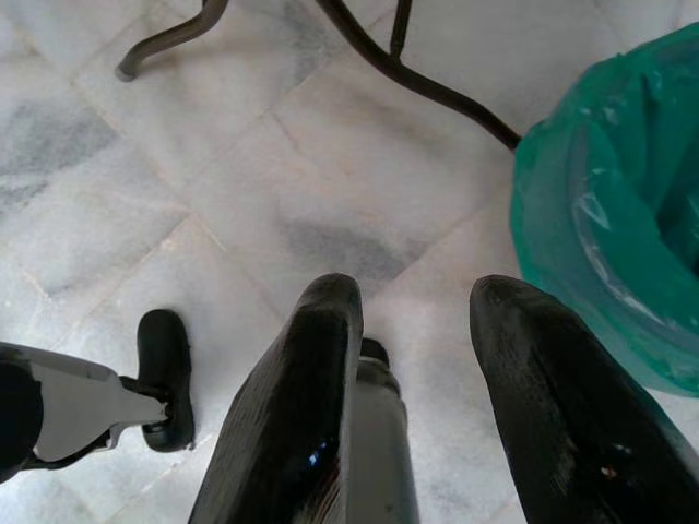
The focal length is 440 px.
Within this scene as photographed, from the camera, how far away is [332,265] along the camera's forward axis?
0.641 metres

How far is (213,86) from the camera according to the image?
697 mm

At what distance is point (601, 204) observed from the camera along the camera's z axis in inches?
13.65

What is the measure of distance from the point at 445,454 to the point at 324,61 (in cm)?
60.8

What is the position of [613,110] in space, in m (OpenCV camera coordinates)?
(0.215, -0.121, 0.358)

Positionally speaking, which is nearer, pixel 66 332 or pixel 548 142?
pixel 548 142

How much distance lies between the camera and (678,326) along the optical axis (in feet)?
1.099

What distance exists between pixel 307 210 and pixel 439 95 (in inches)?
9.60

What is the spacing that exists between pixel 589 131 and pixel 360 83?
16.02 inches

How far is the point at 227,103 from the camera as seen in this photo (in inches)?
27.19

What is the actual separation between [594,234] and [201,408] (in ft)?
1.786

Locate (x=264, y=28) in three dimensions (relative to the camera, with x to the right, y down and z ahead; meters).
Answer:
(-0.139, -0.370, 0.707)

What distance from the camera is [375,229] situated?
2.123ft

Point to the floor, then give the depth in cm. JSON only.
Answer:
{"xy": [218, 174], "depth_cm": 67.3}

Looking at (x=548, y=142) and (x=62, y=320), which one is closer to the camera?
(x=548, y=142)

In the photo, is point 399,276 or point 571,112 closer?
point 571,112

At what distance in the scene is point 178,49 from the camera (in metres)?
0.713

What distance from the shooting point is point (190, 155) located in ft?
2.234

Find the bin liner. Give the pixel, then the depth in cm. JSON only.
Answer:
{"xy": [612, 207], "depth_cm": 34.8}
